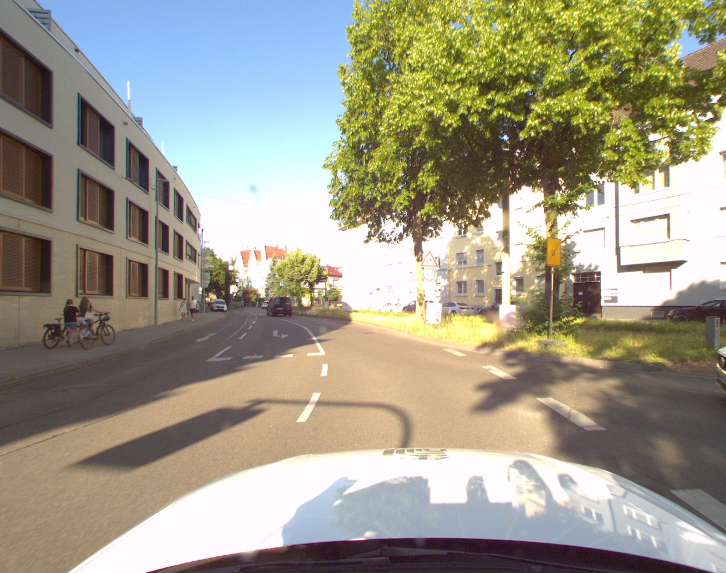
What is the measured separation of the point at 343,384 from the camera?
6.98 metres

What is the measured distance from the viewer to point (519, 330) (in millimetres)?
11530

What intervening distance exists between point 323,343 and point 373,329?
5704 millimetres

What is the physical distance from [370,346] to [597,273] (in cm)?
2576

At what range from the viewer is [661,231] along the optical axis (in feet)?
73.4

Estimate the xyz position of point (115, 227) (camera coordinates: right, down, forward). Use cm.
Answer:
(-1162, -275, 2061)

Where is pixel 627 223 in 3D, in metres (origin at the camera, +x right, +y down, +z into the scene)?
(17.47, -4.12, 23.99)

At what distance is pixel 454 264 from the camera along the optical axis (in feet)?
134

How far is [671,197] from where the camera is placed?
71.2 ft

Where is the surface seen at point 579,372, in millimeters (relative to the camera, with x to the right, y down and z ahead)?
(4274, 1666, 7203)

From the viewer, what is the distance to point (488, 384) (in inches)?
256

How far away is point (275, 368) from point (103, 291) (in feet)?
48.2

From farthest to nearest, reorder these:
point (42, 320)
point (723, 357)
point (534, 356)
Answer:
point (42, 320)
point (534, 356)
point (723, 357)

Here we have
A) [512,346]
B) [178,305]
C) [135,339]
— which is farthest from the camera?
[178,305]

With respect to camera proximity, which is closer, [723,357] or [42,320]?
[723,357]

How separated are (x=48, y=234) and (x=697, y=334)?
865 inches

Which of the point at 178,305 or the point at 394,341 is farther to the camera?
the point at 178,305

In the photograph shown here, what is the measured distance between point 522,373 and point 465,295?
107 ft

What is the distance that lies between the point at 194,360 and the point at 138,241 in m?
15.8

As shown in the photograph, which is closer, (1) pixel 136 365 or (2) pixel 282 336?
(1) pixel 136 365

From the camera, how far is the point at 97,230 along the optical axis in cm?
1888

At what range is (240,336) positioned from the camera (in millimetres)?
18118

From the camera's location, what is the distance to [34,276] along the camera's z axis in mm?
15252
